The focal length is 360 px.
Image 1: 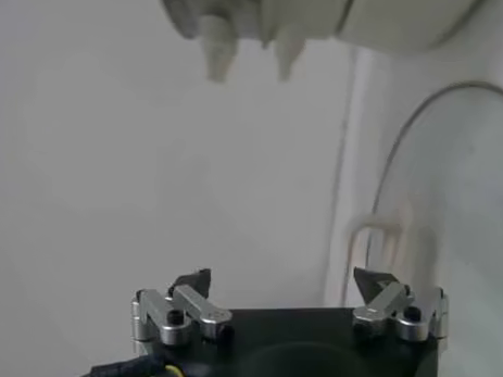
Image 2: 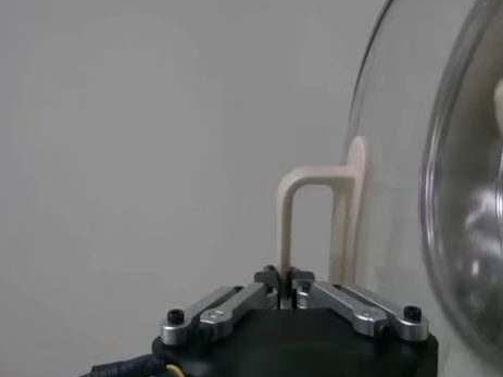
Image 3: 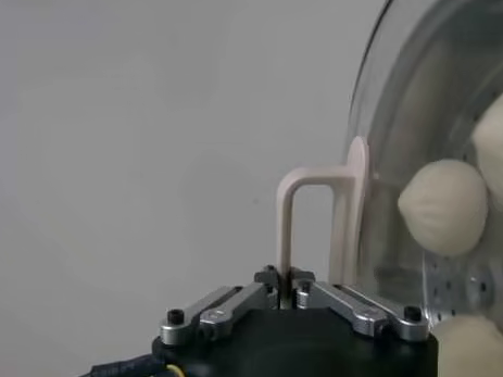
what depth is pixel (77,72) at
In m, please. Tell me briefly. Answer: I'd estimate 0.524m.
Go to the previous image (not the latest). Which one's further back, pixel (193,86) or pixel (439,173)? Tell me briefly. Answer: pixel (193,86)
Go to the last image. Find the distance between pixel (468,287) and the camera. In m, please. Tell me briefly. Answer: Estimated at 0.261m.
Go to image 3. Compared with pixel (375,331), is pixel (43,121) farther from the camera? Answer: Yes
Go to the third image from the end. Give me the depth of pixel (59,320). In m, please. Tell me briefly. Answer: Looks like 0.724m.
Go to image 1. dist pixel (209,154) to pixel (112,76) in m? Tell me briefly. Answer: roughly 0.217m
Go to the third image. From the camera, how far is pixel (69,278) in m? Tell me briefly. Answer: I'd estimate 0.599m.
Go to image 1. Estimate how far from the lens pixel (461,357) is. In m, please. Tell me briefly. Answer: It's roughly 0.217m from the lens.
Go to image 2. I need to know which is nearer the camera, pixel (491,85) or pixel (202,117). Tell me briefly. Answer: Should be pixel (491,85).
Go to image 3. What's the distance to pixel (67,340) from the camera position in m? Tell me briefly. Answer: The depth is 0.625m.
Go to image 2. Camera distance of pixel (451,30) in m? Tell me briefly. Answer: That's 0.466m.
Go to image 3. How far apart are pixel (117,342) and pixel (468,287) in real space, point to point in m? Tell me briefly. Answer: That's roughly 0.571m.
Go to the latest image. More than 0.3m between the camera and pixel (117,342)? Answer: Yes
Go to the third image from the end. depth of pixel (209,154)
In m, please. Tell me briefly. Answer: The depth is 0.655m.
